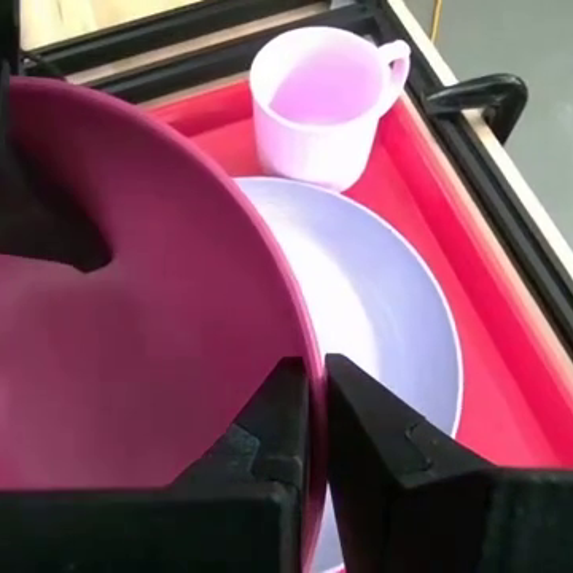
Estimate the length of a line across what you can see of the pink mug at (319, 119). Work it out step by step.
True size ≈ 10.3 cm
Edge pixels: (307, 181), (337, 29)
Apparent size = √((337 - 307)² + (181 - 29)²) = 155 px
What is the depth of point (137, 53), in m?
0.47
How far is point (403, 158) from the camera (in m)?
0.41
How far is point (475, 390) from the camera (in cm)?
34.1
